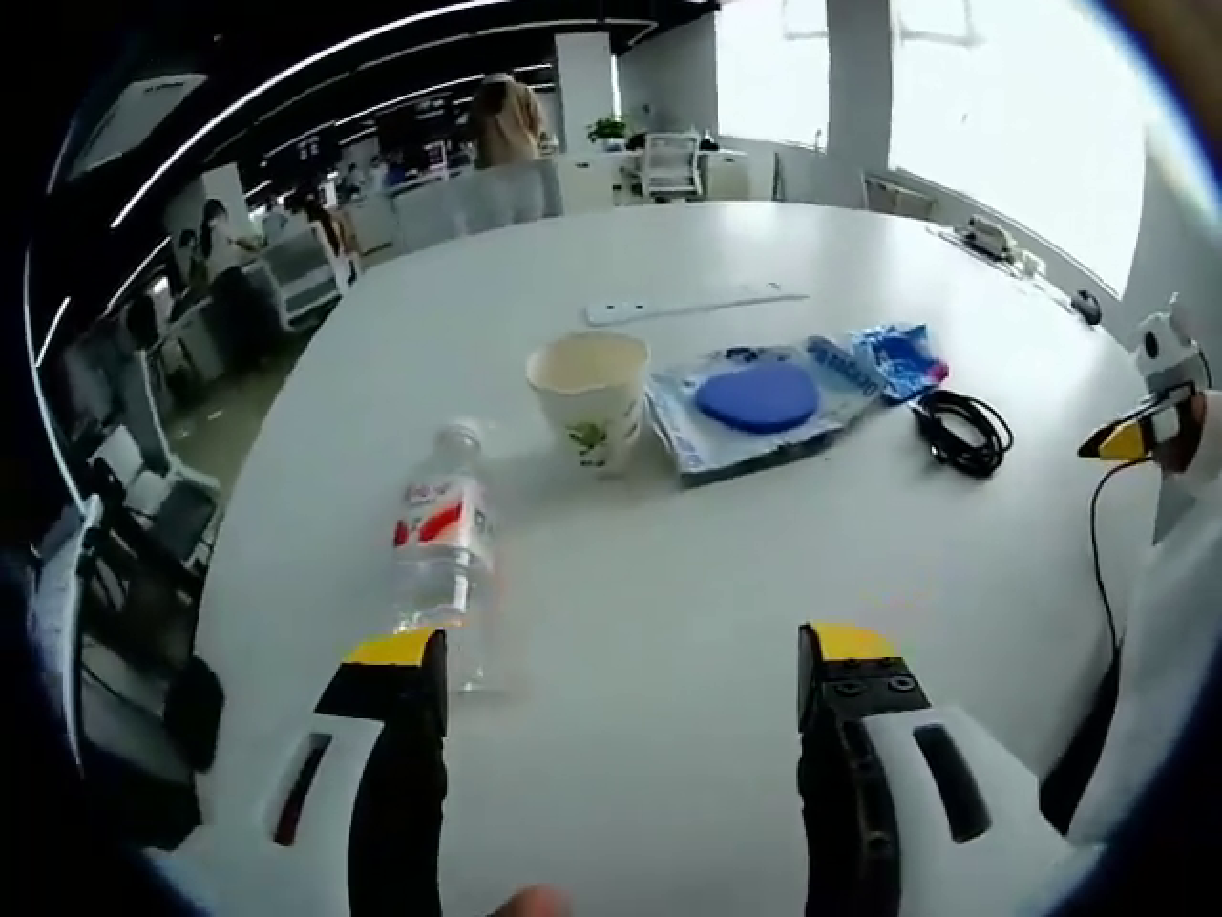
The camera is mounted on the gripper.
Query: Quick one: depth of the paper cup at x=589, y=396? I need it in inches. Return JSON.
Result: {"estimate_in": 8.5}
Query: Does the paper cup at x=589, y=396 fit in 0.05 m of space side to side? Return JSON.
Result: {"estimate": false}
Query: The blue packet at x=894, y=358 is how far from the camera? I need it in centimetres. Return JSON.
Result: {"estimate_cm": 33.9}
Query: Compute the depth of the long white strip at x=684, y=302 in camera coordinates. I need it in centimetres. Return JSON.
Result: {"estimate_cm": 44.9}
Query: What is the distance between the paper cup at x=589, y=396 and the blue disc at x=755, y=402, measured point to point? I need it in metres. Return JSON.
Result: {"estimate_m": 0.149}
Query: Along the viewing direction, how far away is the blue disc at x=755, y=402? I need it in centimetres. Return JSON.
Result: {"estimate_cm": 30.2}
